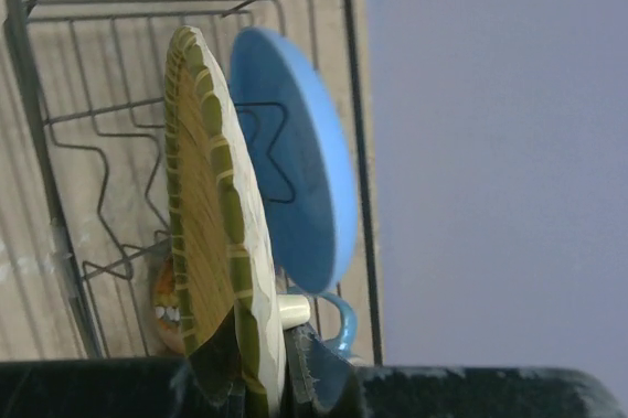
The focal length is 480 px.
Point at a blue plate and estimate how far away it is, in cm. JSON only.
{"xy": [280, 108], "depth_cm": 36.5}
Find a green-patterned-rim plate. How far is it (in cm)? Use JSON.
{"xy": [205, 94], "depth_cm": 11.2}
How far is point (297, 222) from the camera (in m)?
0.386
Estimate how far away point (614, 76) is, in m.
0.445
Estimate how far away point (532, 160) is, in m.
0.510
